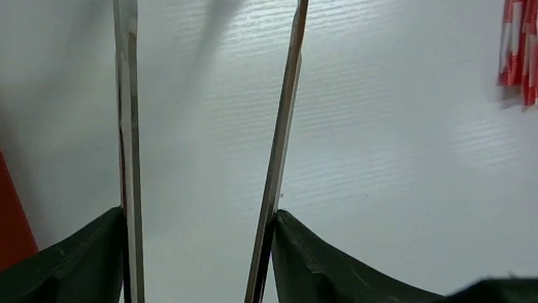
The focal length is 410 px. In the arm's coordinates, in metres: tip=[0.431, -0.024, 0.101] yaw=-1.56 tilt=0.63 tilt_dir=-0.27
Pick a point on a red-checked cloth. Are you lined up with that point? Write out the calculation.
Red-checked cloth: pixel (520, 56)
Going straight down, the gripper lands at: (174, 160)
Offset right in the image ≈ 0.221 m
Offset up in the image ≈ 0.057 m
Image right, in the arm's axes = (cos(yaw), sin(yaw)) = (cos(-1.56), sin(-1.56)) = (0.011, -1.000)
Image up, in the arm's axes = (-sin(yaw), cos(yaw)) = (1.000, 0.011)
Move = offset right * image right + offset up * image up = 0.221 * (0.011, -1.000) + 0.057 * (1.000, 0.011) = (0.059, -0.220) m
Target = tip + move = (0.431, -0.024) + (0.059, -0.220) = (0.490, -0.244) m
Distance to move = sqrt(0.059^2 + (-0.220)^2) = 0.228 m
Lined up (within 0.02 m)? 0.228 >= 0.02, so no
